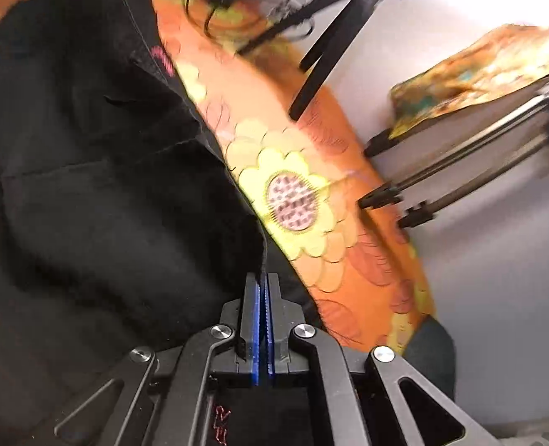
Need depth of the spot at pixel (435, 234) from the camera. Tell me briefly.
Answer:
The distance between the lens and the spot at pixel (435, 234) is 308 mm.
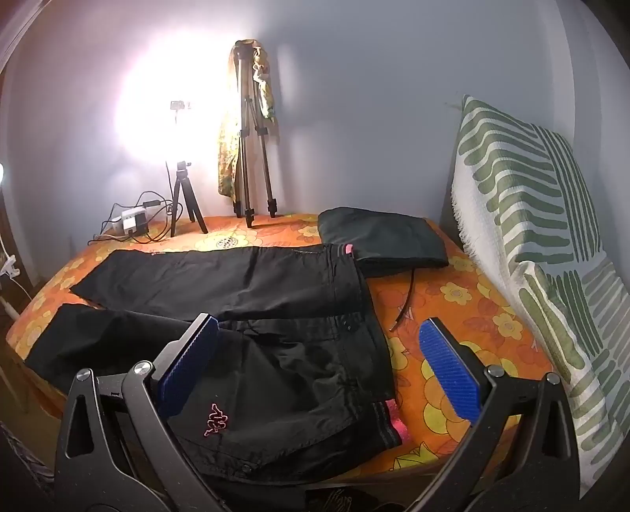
Need depth of the spot at pixel (377, 449) from the camera. Tell me briefly.
Answer:
The distance between the lens and the spot at pixel (377, 449) is 167 mm.
